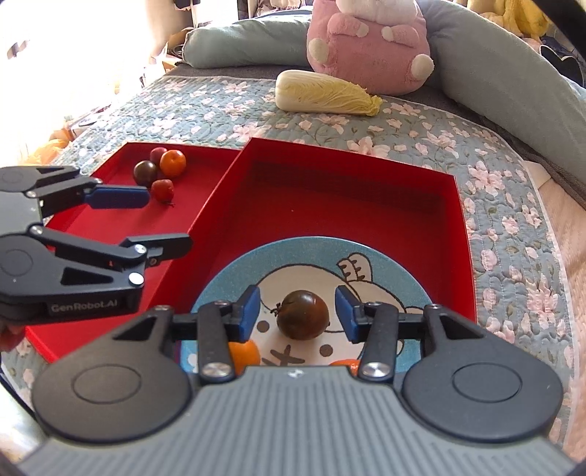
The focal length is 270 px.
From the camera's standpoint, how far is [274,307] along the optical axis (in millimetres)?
226

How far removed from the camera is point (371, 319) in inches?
3.79

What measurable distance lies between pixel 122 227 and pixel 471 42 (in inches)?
31.50

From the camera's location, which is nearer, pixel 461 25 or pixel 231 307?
pixel 231 307

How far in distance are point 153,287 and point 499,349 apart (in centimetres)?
27.2

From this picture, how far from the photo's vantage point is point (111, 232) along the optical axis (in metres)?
0.286

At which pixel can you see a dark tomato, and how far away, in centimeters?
(301, 318), 19.2 centimeters

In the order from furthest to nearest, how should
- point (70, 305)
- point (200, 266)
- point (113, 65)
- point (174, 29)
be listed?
point (174, 29) > point (113, 65) > point (200, 266) > point (70, 305)

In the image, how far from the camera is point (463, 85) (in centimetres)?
50.5

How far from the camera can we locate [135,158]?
387 mm

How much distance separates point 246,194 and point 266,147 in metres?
0.059

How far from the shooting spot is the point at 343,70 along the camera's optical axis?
0.518 m

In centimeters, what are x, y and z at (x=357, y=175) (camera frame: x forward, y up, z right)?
(29.1, 5.4, 6.6)

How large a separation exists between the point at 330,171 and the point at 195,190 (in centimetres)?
17.3

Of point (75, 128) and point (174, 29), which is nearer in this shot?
point (75, 128)

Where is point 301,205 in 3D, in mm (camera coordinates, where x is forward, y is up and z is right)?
(309, 23, 5)

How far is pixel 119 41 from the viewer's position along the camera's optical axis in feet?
3.791

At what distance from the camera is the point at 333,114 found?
47.5 centimetres
